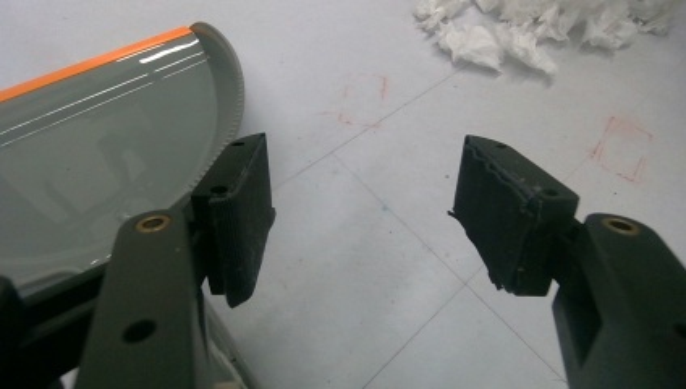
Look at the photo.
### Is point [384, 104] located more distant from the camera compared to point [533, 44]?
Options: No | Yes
No

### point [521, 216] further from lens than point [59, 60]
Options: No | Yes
No

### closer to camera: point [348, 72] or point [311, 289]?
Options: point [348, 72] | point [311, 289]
point [311, 289]

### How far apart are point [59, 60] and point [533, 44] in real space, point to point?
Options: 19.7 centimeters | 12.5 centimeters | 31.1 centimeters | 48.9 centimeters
31.1 centimeters

